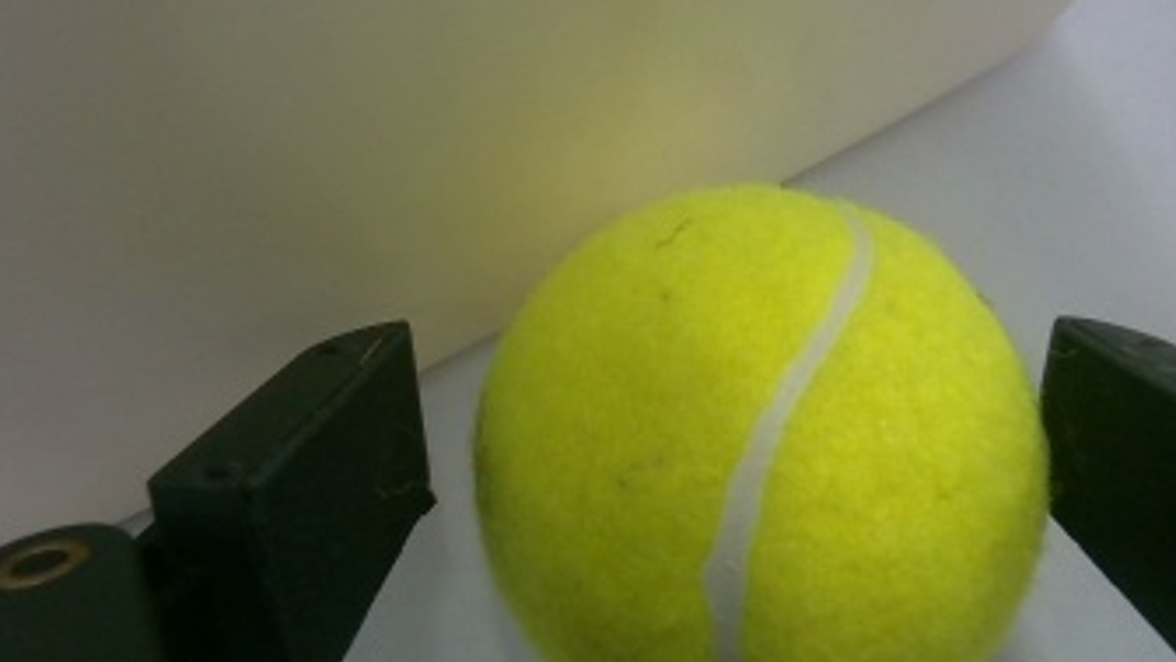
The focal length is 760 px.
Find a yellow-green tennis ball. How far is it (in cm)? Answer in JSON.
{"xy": [761, 446], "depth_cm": 6.9}
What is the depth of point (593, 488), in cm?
7.3
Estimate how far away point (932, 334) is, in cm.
7.8
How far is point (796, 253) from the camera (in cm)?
7.8
